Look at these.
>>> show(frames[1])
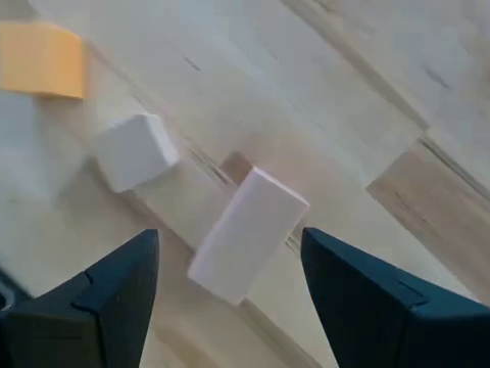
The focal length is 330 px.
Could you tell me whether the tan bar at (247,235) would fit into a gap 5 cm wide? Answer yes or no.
Yes
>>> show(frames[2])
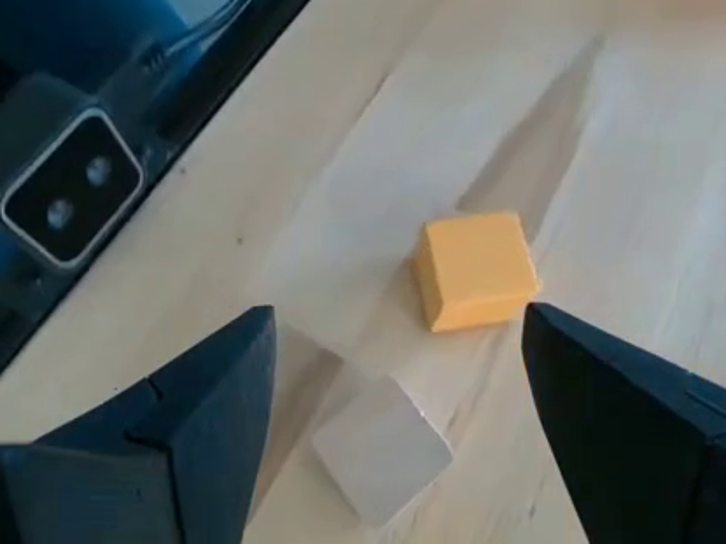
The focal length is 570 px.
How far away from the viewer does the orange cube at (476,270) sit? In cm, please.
17.3 cm
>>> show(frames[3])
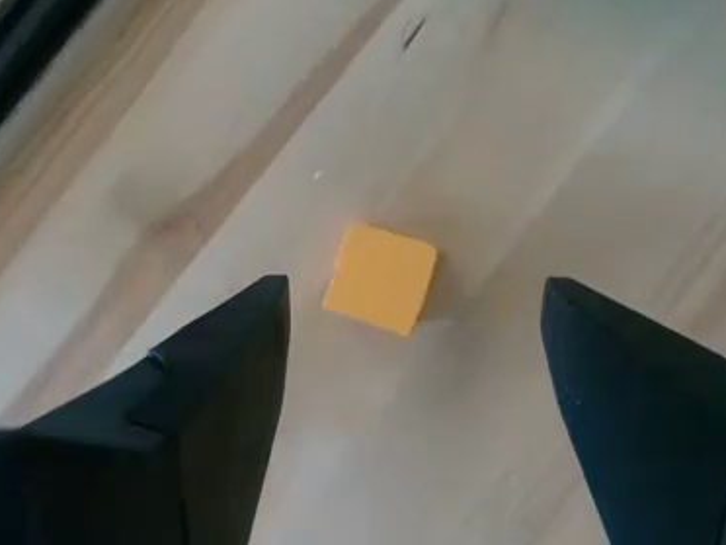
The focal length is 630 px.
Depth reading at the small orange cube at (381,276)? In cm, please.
20.0 cm
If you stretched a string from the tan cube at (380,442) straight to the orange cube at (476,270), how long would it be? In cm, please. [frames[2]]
5.9 cm
